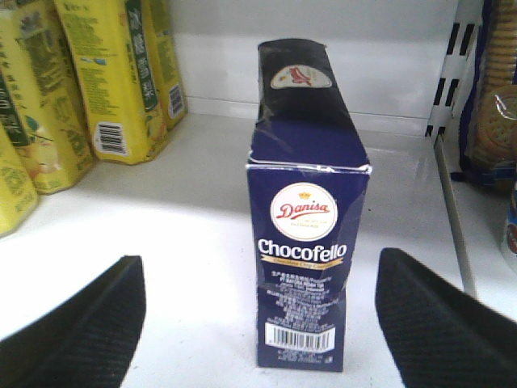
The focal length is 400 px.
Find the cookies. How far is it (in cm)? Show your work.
Pixel: (303, 243)
Opposite edges: (249, 199), (361, 211)
Apparent size = √((361 - 249)² + (211 - 199)²) = 113 px
Actual size ≈ 3.9 cm
Distance = focal length × actual size / apparent size = 400 × 3.9 / 113 = 13.8 cm
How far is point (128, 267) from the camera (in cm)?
10.2
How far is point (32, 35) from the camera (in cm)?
27.9
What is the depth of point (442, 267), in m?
0.254
